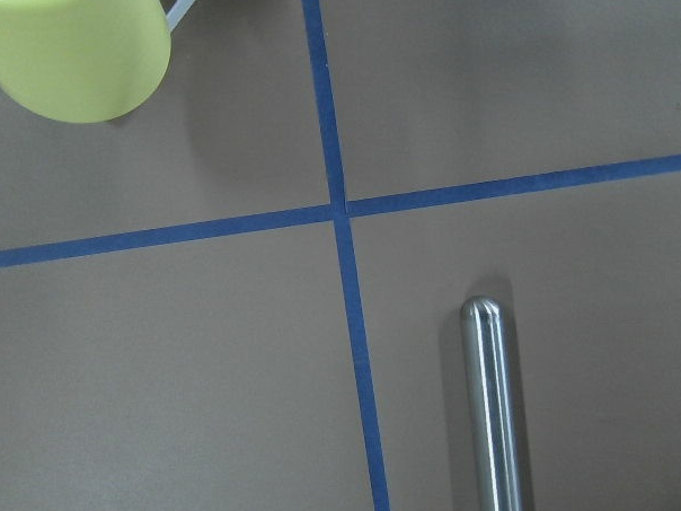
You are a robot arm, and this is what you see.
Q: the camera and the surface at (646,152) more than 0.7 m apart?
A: no
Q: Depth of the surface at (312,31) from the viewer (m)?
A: 0.300 m
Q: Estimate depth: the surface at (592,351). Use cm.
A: 32.2 cm
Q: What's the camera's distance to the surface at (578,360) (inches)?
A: 12.7 in
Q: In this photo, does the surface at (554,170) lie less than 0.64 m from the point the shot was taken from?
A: yes
